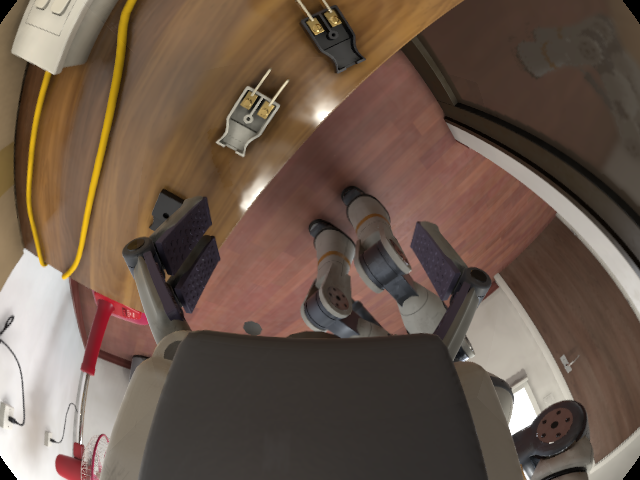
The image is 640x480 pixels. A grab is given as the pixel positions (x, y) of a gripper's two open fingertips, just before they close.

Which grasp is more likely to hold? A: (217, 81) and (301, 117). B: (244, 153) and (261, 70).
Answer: A

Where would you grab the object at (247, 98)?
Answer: [[222, 94], [282, 129]]

